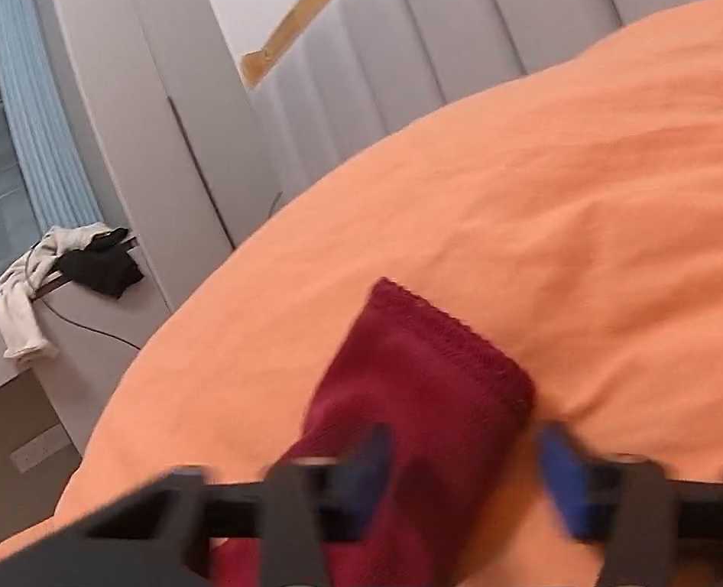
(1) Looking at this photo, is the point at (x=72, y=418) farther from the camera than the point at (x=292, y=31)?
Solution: Yes
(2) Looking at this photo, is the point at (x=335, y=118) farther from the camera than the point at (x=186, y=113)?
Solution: No
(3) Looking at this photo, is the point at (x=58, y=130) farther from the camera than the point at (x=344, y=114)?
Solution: Yes
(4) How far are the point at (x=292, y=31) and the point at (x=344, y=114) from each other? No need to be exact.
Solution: 0.3 meters
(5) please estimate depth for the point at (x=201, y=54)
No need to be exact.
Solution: 1.9 meters
